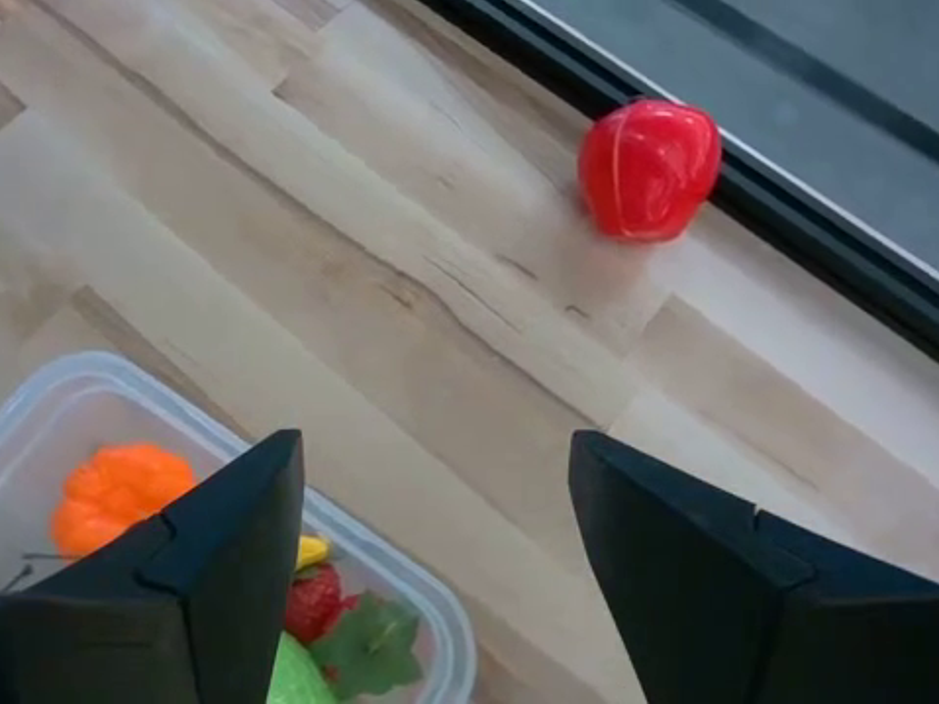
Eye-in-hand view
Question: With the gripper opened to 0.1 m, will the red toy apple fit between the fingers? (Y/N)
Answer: Y

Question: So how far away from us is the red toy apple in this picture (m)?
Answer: 0.265 m

